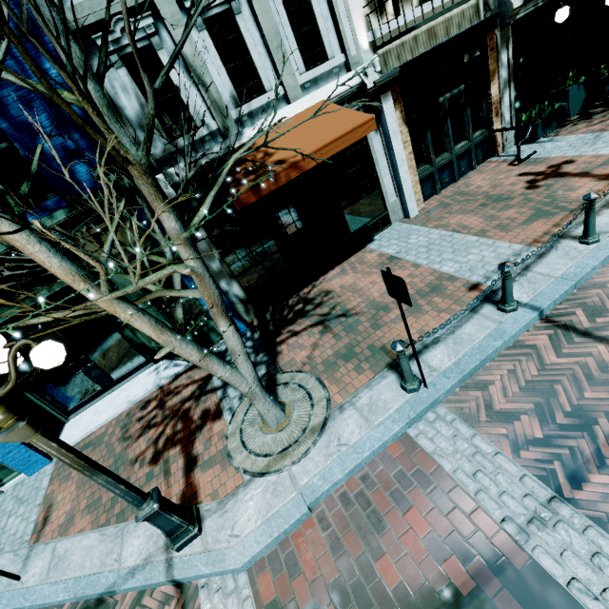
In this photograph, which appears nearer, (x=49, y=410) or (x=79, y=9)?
(x=79, y=9)

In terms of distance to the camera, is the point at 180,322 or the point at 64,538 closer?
the point at 180,322

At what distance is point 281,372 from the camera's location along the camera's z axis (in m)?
5.75

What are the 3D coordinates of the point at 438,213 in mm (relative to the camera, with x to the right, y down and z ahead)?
(3540, -2406, 8062)

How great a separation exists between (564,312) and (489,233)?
2.59 meters

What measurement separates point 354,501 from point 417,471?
2.73ft

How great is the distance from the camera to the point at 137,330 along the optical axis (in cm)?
736

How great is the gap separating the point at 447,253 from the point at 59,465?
30.6 feet

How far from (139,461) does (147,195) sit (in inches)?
191

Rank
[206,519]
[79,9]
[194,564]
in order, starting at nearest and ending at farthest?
[194,564] < [206,519] < [79,9]

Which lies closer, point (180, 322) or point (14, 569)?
point (180, 322)

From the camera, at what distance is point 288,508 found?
3756 millimetres

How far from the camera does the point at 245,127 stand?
6.36 m

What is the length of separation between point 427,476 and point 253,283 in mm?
5435

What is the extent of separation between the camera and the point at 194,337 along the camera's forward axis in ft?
23.4

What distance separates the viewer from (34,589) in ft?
14.3

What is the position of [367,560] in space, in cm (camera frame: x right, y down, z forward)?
(66, 266, 316)

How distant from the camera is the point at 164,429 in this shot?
19.4 feet

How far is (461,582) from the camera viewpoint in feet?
9.07

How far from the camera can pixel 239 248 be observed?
7.05 meters

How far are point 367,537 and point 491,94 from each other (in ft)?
35.0

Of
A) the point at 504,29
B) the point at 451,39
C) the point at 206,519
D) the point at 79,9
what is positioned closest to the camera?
the point at 206,519

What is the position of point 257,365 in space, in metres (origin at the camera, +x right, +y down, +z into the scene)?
(-0.96, 1.25, 6.21)
